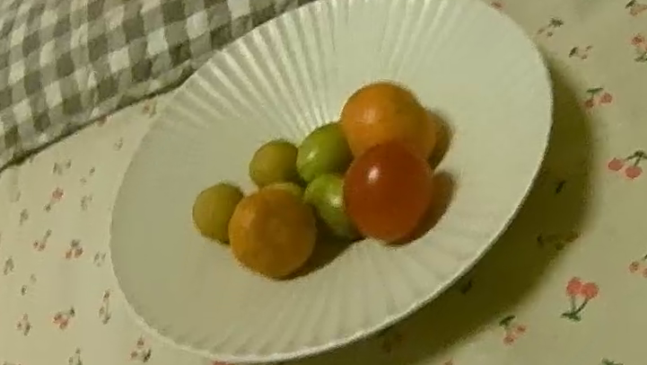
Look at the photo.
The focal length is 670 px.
> quick one: in the image, would the orange fruit seen at x=384, y=111 go down or up to get to the white ribbed plate seen at x=454, y=50?
Up.
> Identify the direction, left or right, in which the white ribbed plate seen at x=454, y=50 must move to be horizontally centred in the picture.
Left.
> With the gripper fingers opening to 0.8in, is the red tomato seen at x=384, y=184 too wide to fit between them? (Y/N)
Y.
> In the wrist camera's frame, what's the left/right, up/down and forward/back translation from the white ribbed plate seen at x=454, y=50 to the red tomato seen at x=384, y=184? Measure in inches.
Left: 1.3in / down: 2.8in / back: 2.3in.
